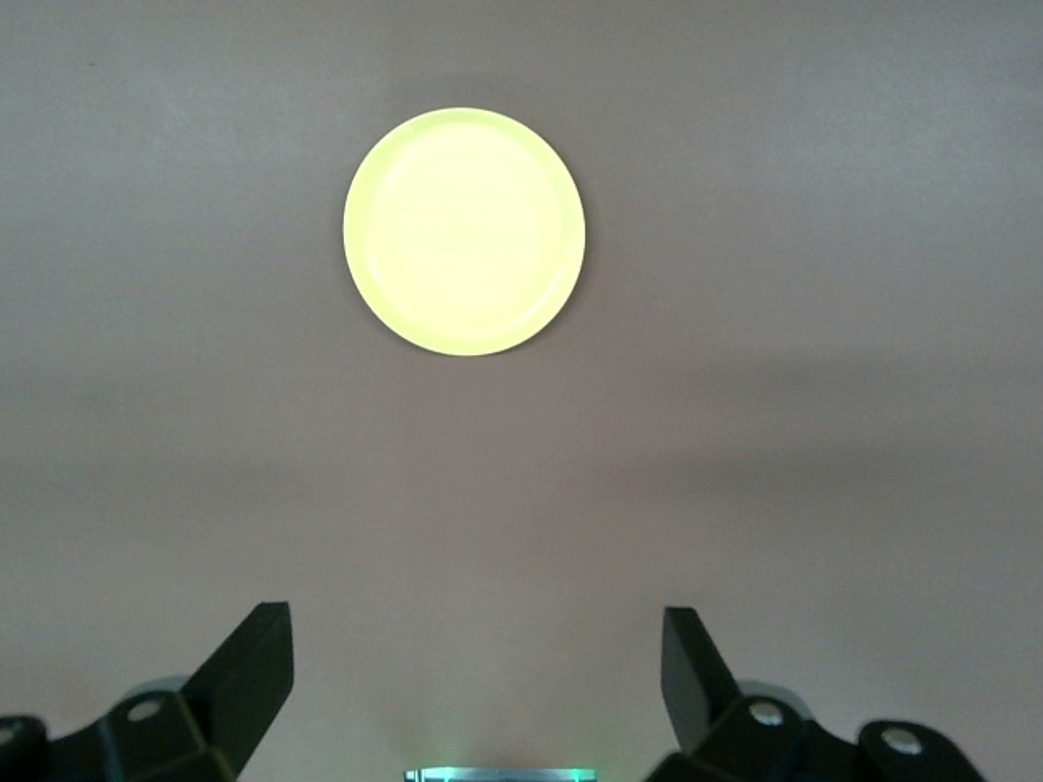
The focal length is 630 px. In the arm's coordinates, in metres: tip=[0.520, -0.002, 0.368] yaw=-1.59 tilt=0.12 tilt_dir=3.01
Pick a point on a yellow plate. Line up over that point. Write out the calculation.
Yellow plate: pixel (465, 235)
Spot straight below the gripper: (514, 361)
Offset right in the picture ≈ -0.037 m
Offset up in the picture ≈ 0.102 m
Picture right, in the arm's axes = (cos(yaw), sin(yaw)) = (cos(-1.59), sin(-1.59)) = (-0.019, -1.000)
Picture up, in the arm's axes = (-sin(yaw), cos(yaw)) = (1.000, -0.019)
Move = offset right × picture right + offset up × picture up = -0.037 × (-0.019, -1.000) + 0.102 × (1.000, -0.019) = (0.103, 0.035) m
Goal = tip + move = (0.520, -0.002) + (0.103, 0.035) = (0.623, 0.033) m
Distance to move = √(0.103² + 0.035²) = 0.109 m
Lined up to begin with (within 0.02 m)? 0.109 ≥ 0.02, so no
